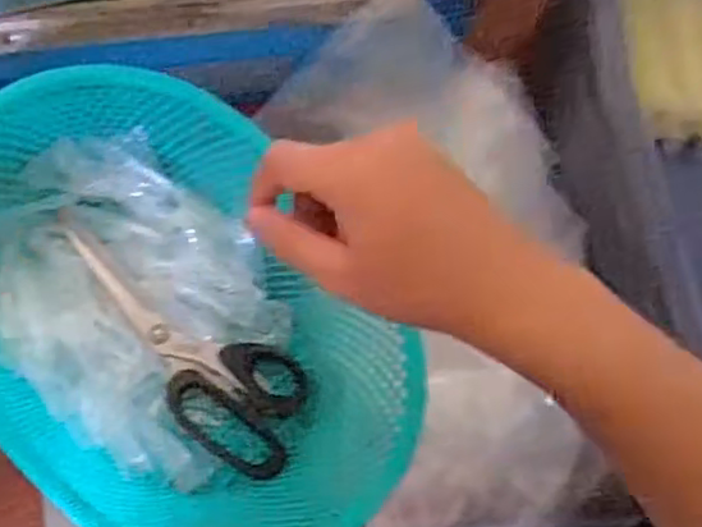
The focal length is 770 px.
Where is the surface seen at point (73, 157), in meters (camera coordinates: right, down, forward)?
(-0.177, -0.069, 0.470)

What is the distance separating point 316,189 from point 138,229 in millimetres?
211

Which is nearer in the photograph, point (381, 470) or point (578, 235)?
point (381, 470)

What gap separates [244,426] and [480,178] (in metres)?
0.233

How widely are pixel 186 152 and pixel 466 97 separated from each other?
0.201 m

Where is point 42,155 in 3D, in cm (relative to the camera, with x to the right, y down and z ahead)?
(-19.4, -7.0, 45.9)

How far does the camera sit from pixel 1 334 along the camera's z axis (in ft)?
1.447

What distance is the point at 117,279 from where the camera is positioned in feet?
1.615

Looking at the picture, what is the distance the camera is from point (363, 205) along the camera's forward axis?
0.328 metres

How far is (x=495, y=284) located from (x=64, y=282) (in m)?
0.284

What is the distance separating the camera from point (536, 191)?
561 millimetres

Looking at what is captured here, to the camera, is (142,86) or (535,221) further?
(535,221)

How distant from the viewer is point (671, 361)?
1.139 ft

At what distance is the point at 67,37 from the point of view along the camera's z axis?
49.8cm

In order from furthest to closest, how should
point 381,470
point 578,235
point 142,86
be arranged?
1. point 578,235
2. point 142,86
3. point 381,470

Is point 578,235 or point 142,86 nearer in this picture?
point 142,86

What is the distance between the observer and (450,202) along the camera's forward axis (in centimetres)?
32.7

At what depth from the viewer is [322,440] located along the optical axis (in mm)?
472

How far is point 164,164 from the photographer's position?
494 millimetres

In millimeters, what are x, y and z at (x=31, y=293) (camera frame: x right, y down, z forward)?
(-205, 18, 462)

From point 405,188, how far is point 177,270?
8.83 inches

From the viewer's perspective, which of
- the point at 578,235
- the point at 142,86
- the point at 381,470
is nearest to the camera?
the point at 381,470

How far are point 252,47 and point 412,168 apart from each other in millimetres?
249
